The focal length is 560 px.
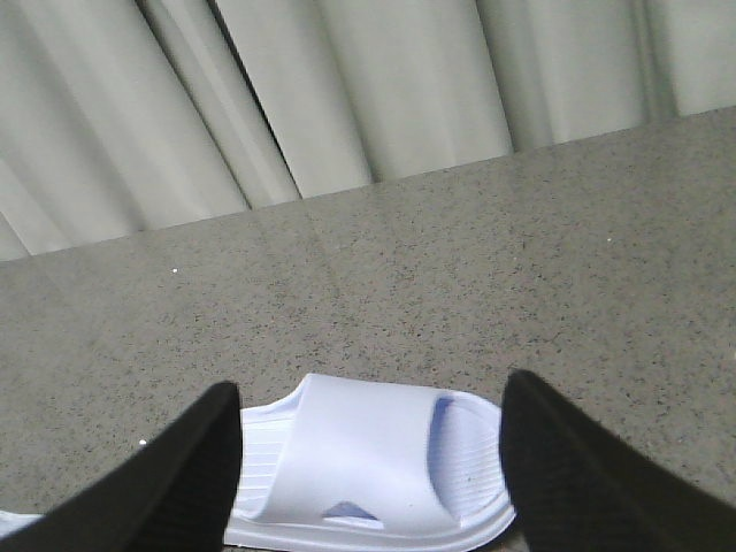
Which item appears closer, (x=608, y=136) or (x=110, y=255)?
(x=608, y=136)

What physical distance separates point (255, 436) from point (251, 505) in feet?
0.170

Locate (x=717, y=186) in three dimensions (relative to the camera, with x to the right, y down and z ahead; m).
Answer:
(0.281, -0.063, 0.464)

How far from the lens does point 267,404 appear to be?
414 millimetres

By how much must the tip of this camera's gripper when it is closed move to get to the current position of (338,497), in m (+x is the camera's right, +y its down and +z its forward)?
(-0.017, 0.084, 0.162)

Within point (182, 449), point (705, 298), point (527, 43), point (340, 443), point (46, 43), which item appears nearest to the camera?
point (182, 449)

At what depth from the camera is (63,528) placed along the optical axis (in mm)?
67

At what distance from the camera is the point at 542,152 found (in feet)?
2.004

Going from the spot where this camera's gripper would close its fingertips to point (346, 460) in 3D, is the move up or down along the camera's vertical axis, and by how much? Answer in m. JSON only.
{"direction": "down", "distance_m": 0.068}

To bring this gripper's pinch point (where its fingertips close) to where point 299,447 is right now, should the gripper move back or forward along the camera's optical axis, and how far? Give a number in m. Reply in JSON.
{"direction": "forward", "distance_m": 0.171}

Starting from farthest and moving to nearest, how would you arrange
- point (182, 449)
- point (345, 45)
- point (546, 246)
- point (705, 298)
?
point (345, 45), point (546, 246), point (705, 298), point (182, 449)

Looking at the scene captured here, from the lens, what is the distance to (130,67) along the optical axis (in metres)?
0.650

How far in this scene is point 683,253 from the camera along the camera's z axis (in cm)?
40.9

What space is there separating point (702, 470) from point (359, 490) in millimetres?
168

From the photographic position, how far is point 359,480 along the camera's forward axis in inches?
11.03

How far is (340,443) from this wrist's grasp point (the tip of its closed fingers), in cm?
18.6

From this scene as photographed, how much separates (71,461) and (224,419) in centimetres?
40.5

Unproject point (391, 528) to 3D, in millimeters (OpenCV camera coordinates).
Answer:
(9, 129, 276)

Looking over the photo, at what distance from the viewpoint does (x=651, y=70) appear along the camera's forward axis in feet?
1.900

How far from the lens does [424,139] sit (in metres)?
0.650

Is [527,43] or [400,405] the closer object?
[400,405]

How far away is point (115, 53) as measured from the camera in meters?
0.643

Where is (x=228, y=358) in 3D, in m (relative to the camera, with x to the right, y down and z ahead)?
(-0.122, 0.080, 0.476)

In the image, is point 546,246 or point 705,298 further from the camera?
point 546,246

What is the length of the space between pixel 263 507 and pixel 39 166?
641 millimetres

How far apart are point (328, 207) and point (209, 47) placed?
0.705ft

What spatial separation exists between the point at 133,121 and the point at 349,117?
0.272 metres
